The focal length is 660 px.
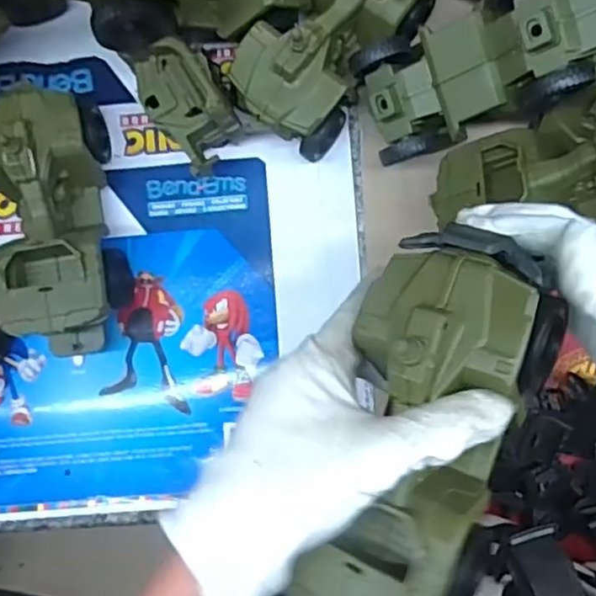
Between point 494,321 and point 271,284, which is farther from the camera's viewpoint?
point 271,284

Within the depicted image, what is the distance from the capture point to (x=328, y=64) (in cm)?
49.2

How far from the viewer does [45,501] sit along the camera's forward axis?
0.535 meters

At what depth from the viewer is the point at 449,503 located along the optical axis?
279 millimetres

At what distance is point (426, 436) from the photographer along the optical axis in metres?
0.260

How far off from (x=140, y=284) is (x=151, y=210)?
5.9 centimetres

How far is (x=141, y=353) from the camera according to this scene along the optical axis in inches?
21.15

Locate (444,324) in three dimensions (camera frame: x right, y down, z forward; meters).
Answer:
(0.062, 0.011, 0.275)

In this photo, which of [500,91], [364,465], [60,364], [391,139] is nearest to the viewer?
[364,465]

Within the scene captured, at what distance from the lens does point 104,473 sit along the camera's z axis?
0.529m

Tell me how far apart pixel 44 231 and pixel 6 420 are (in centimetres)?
15.7

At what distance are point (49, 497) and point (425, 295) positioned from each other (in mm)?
384

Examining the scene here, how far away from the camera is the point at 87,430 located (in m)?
0.535

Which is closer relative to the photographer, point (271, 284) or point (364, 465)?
point (364, 465)

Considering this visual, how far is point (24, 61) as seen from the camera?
1.879 ft

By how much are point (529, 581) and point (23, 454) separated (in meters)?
0.401

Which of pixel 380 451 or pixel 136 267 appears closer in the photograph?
pixel 380 451

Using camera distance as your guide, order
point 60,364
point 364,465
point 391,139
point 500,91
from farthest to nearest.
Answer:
point 60,364 > point 391,139 > point 500,91 > point 364,465

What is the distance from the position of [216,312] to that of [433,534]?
304 mm

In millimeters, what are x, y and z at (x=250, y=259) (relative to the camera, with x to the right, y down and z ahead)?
(-36, -29, 535)

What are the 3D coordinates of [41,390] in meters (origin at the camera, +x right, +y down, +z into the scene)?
(-0.200, 0.074, 0.542)

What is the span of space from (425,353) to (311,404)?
0.176 ft

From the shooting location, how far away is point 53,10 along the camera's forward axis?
56.4 cm
